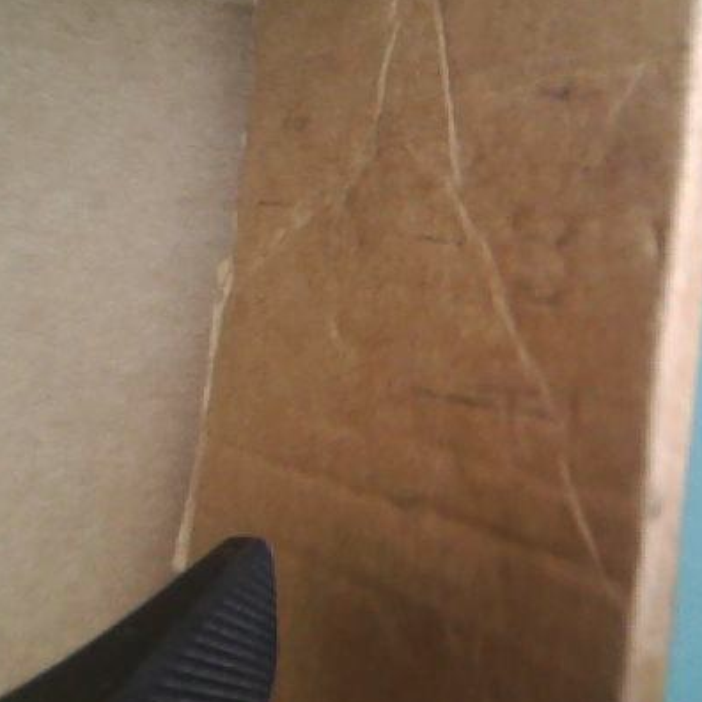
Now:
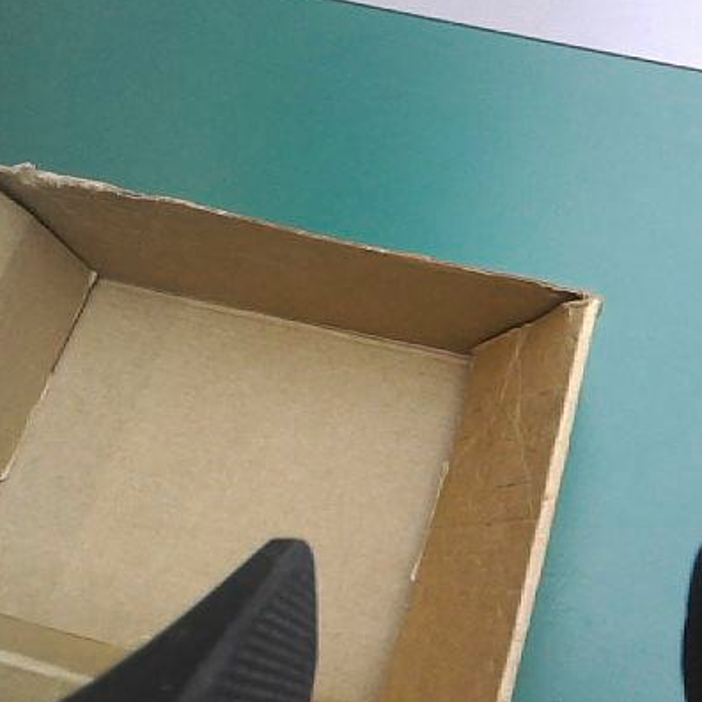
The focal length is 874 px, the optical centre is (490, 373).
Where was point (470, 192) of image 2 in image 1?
out of view
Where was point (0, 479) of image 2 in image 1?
out of view
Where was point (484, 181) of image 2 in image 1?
out of view
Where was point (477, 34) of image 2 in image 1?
out of view
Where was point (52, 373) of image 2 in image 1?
out of view
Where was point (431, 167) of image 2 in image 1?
out of view
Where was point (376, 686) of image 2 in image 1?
[140, 586]
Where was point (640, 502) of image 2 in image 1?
out of view
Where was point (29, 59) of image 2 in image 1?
out of view
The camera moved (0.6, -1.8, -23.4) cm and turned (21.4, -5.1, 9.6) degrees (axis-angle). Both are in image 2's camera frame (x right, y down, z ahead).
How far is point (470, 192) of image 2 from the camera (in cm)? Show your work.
Match in image 1: out of view, so can't triangulate
Depth by eye ≈ 49.9 cm
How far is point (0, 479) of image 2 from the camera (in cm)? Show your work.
Match in image 1: out of view, so can't triangulate
Depth by eye ≈ 43.6 cm
